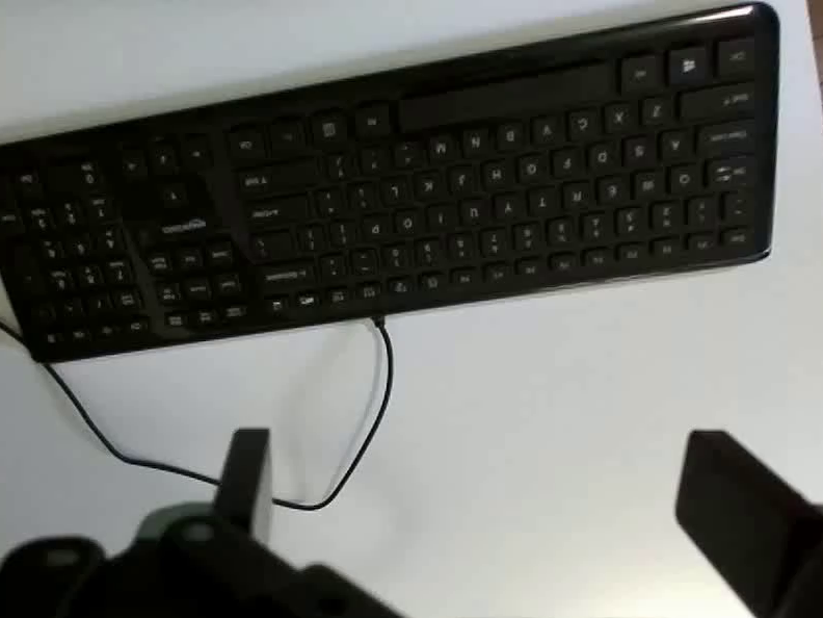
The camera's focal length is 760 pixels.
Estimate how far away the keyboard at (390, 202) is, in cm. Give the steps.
Real span: about 13.5 cm
Endpoints: (368, 75), (410, 310)
Span in pixels = sqrt((410 - 368)^2 + (310 - 75)^2) = 239 px
Distance = focal length * real span / span in pixels = 760 * 13.5 / 239 = 42.9 cm
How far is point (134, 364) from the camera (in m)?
0.518
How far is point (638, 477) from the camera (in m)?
0.535
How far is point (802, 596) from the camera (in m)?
0.093
